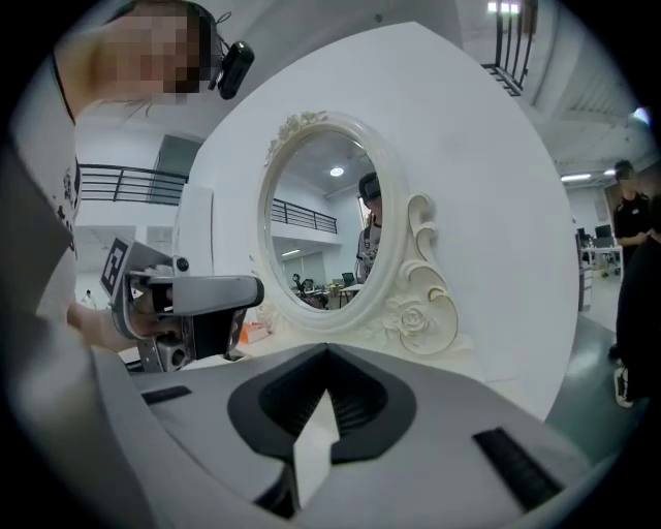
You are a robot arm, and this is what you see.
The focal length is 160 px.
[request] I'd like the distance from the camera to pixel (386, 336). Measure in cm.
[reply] about 30.1 centimeters
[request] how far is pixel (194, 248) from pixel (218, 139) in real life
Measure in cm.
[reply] about 121.3 centimeters
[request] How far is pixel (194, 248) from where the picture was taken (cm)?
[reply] about 91.8 centimeters
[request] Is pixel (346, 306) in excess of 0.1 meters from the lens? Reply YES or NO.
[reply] YES
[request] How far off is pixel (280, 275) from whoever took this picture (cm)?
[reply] about 54.0 centimeters
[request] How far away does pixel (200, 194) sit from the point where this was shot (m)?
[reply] about 0.964 meters
